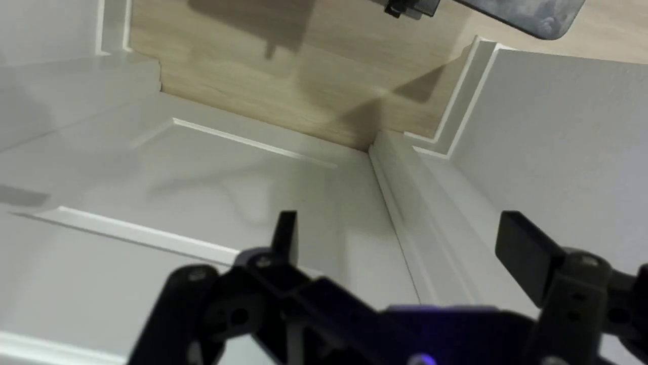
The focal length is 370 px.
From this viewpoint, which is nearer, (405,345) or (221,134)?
(405,345)

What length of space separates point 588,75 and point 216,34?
98.8cm

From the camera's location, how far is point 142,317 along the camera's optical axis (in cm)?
40.3

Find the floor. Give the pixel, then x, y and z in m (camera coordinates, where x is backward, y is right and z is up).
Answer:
[324,76], at (-1.218, -0.006, 0.352)

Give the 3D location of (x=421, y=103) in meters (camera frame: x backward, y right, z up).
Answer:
(-1.273, 0.329, 0.276)

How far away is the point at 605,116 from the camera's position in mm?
667

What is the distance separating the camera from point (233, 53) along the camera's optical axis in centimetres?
117.7

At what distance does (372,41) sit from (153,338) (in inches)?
48.07

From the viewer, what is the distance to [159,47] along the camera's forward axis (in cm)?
116.0

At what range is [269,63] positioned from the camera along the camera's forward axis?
3.909 feet

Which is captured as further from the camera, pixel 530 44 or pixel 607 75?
pixel 530 44

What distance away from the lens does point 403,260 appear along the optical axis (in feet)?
2.41

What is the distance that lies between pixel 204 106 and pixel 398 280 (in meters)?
0.85

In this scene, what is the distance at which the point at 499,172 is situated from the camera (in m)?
0.93

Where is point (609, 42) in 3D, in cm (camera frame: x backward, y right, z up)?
(-119.0, 90.6, 45.4)

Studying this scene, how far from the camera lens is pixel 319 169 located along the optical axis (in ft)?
3.39

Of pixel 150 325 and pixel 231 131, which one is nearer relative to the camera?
pixel 150 325

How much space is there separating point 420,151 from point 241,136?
1.875 ft
